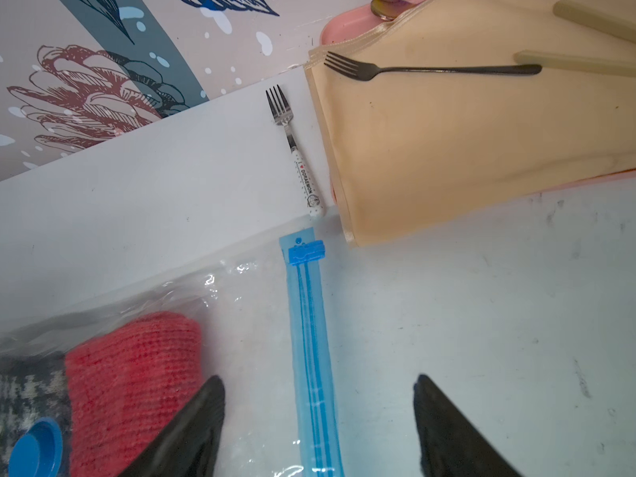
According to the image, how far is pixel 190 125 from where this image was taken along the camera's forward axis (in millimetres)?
369

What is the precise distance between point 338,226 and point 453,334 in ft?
0.420

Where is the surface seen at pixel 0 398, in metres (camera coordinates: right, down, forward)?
(-0.304, 0.143, 0.252)

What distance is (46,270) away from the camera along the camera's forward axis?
35.0cm

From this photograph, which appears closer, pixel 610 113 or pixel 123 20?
pixel 610 113

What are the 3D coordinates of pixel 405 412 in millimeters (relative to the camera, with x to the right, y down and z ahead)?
(65, 121, 201)

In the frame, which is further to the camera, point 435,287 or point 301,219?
point 301,219

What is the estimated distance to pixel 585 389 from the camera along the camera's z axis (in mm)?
180

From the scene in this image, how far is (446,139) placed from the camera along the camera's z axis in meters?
0.251

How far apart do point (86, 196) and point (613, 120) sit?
597 mm

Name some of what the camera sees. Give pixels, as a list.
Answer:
- light-blue zip strip (311,330)

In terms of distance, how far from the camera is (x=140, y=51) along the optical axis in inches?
14.34

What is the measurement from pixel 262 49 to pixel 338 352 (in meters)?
0.389

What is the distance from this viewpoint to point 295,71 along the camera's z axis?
350mm

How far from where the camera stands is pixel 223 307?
0.871ft

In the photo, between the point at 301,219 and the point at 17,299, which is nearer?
the point at 301,219

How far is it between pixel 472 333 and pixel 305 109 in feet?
0.903

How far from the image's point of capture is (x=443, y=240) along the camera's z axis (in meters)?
0.233
